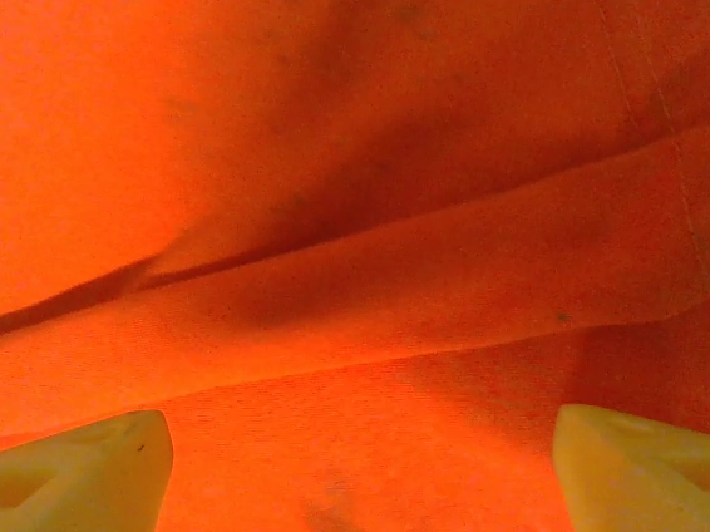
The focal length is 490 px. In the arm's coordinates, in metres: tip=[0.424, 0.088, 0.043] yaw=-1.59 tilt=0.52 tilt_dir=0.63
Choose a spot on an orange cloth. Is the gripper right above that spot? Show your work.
Orange cloth: pixel (412, 159)
Spot straight below the gripper: (397, 387)
Offset right in the image ≈ 0.004 m
Offset up in the image ≈ 0.054 m
Image right, in the arm's axes = (cos(yaw), sin(yaw)) = (cos(-1.59), sin(-1.59)) = (-0.019, -1.000)
Image up, in the arm's axes = (-sin(yaw), cos(yaw)) = (1.000, -0.019)
Move = offset right × image right + offset up × image up = 0.004 × (-0.019, -1.000) + 0.054 × (1.000, -0.019) = (0.054, -0.005) m
New position = tip + move = (0.424, 0.088) + (0.054, -0.005) = (0.478, 0.083) m
Length of the move = √(0.054² + (-0.005)²) = 0.054 m
Lined up (within 0.02 m)? 0.054 ≥ 0.02, so no
